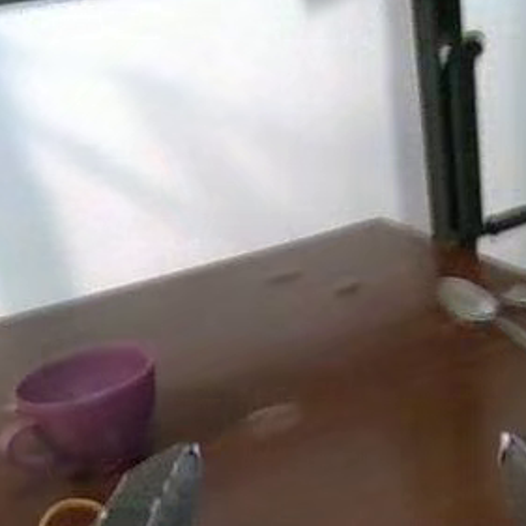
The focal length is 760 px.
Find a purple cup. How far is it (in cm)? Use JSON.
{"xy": [83, 407], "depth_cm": 43.5}
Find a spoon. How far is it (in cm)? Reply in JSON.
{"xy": [461, 294], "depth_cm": 64.0}
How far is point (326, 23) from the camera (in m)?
1.008
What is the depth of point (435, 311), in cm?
64.1
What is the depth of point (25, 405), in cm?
44.2
